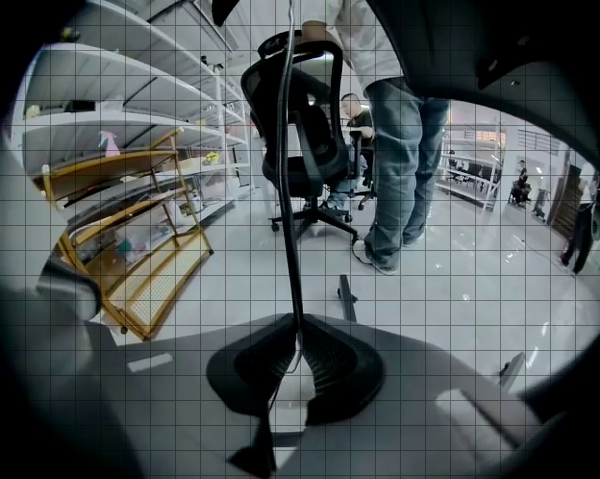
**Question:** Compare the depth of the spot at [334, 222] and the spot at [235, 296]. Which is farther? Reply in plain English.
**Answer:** the spot at [334, 222]

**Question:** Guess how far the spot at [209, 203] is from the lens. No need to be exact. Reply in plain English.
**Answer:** Depth: 148cm.

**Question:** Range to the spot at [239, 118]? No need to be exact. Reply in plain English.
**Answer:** That's 178cm.

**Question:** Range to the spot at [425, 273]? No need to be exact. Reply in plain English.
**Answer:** The spot at [425, 273] sits about 56cm away.

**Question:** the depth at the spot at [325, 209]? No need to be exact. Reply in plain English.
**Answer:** Depth: 104cm.

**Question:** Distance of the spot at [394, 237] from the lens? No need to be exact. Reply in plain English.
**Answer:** 51cm from the camera.

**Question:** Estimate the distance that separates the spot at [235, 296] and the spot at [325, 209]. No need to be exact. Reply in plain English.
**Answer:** roughly 83cm

